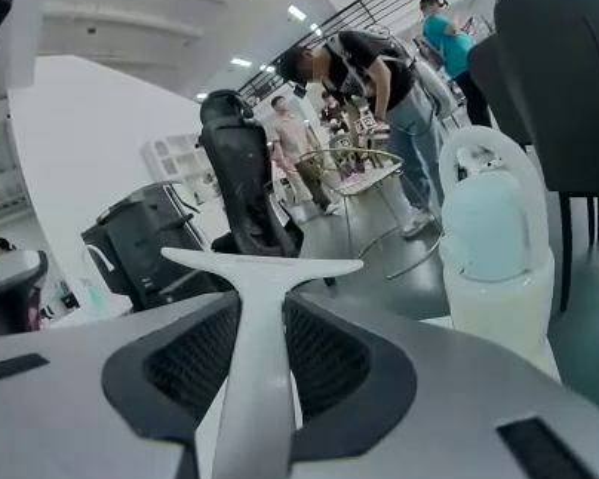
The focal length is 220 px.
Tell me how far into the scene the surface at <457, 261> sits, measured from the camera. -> ~15 centimeters
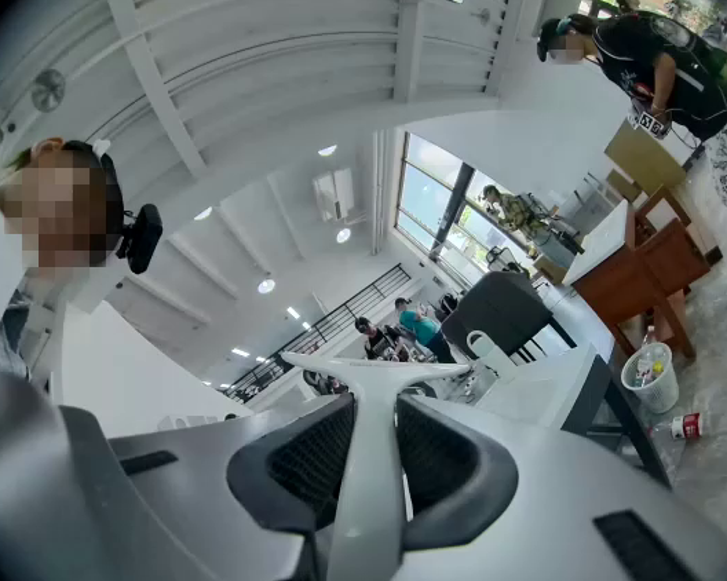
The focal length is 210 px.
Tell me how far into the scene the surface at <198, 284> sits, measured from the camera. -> ~522 centimeters
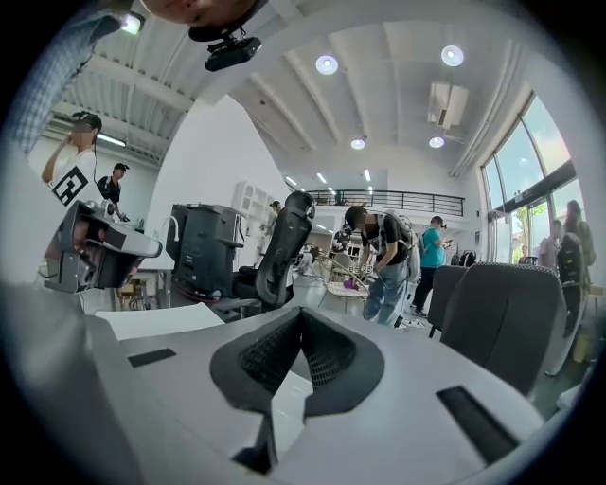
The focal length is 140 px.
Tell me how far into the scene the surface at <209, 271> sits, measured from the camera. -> ~130 centimeters
